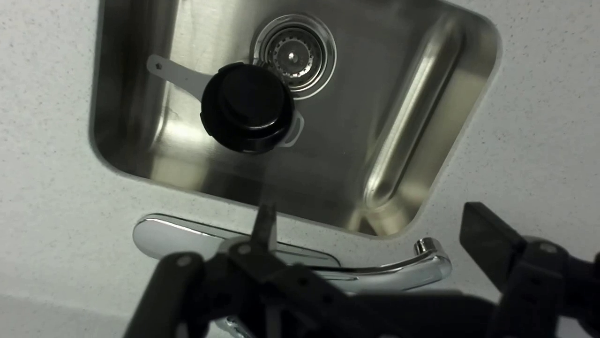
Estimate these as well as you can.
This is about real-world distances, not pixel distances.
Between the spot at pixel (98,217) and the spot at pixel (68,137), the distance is 10 cm.
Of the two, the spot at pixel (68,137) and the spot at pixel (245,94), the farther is the spot at pixel (245,94).
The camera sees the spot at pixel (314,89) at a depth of 51 cm.
